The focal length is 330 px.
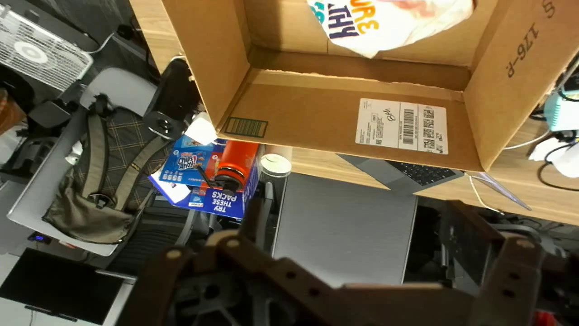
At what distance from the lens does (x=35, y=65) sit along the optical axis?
6.715 feet

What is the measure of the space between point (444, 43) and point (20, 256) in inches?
144.89

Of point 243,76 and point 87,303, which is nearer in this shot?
point 243,76

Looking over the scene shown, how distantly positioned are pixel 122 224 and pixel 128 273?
0.648 metres

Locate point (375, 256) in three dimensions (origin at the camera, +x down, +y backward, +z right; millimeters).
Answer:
(305, -1108, 281)

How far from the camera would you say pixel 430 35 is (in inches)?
23.68

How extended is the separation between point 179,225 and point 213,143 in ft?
4.803

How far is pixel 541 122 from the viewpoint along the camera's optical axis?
2.421ft

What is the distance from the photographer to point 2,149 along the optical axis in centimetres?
283.3

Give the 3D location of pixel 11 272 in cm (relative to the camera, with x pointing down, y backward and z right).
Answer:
(86.2, -265.1, -223.5)

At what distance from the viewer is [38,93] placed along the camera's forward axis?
99.55 inches

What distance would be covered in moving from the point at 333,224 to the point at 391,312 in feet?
3.528

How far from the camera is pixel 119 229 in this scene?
1527 millimetres

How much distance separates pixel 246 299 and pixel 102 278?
3.018 meters

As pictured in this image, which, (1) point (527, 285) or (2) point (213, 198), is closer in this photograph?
(1) point (527, 285)

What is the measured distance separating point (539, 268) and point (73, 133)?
5.585ft

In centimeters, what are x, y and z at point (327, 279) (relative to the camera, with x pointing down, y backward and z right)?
(37.7, -109.2, 12.1)

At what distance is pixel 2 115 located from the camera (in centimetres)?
250.2

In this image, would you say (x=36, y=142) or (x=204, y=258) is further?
(x=36, y=142)

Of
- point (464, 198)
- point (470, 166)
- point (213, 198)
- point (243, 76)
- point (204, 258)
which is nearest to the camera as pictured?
point (204, 258)

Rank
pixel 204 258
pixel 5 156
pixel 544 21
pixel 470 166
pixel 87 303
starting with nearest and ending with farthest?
pixel 204 258 → pixel 544 21 → pixel 470 166 → pixel 87 303 → pixel 5 156

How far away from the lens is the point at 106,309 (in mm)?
2467

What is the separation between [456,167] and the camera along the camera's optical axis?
21.19 inches
